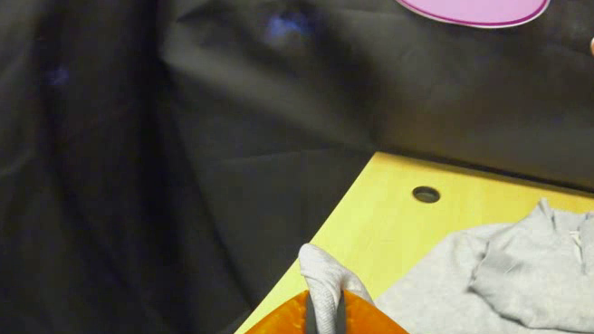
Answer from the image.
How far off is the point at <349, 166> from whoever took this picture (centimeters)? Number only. 60.2
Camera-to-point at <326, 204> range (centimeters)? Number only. 65.5
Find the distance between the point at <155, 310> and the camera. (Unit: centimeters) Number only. 52.8
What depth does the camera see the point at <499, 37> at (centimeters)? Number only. 33.6
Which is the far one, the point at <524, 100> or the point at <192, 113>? point at <192, 113>
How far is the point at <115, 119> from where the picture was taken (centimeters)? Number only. 41.7
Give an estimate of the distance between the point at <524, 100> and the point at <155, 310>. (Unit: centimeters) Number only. 89.2
